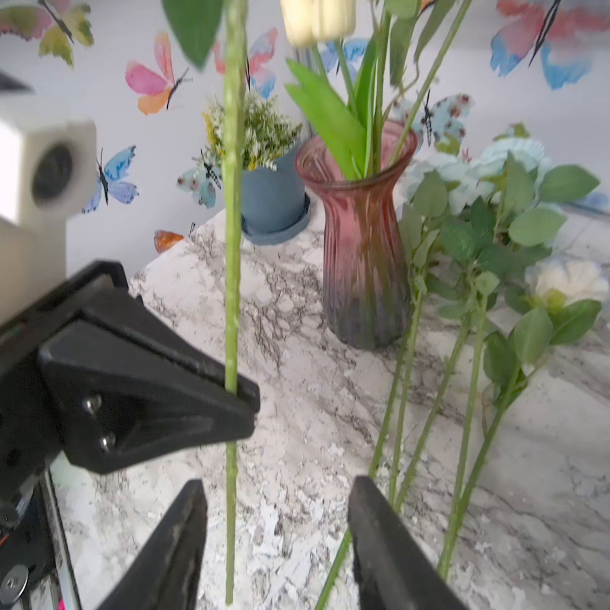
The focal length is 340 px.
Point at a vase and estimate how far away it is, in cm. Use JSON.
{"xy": [274, 198], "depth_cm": 52.9}
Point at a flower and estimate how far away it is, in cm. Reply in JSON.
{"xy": [560, 279], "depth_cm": 34.1}
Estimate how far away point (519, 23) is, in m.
0.422
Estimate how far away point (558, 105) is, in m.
0.436
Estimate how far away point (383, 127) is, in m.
0.290
